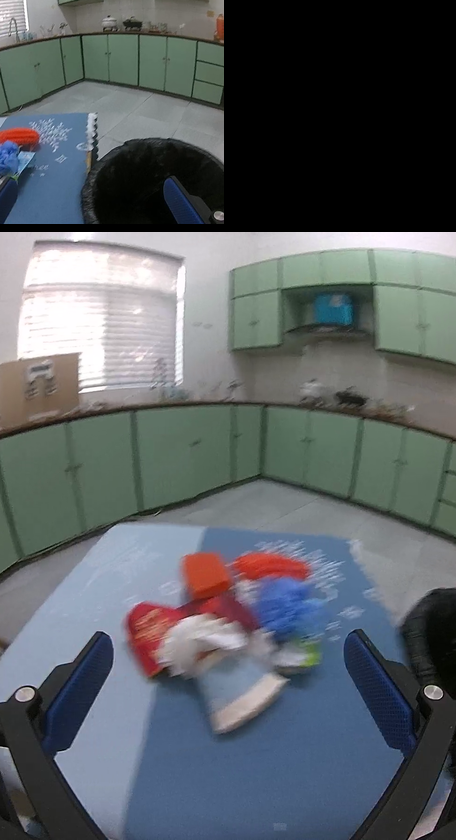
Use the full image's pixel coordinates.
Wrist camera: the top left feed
From this vantage point, how far off is the point at (38, 176)? No need to be exact. Answer: 348 millimetres
From this vantage point, how far off is the blue wad at (5, 159)? No need to be exact. Answer: 302 millimetres
From this vantage point, how far off is the point at (189, 117)? No need to be exact. Answer: 1631 millimetres
From this vantage point, how far off is the point at (179, 174)? No need to be exact. Answer: 423 millimetres
From this vantage point, how far off is the point at (13, 53)? No need to be exact. Answer: 1611 millimetres
From this vantage point, how far off is the point at (146, 83)? No need to be exact. Answer: 2227 millimetres
does the point at (216, 115) exceed 3000 millimetres in distance from the camera
Answer yes or no. Answer: No
Tell me if the point at (84, 207) is nearer to the camera than 370 millimetres. Answer yes or no. Answer: Yes
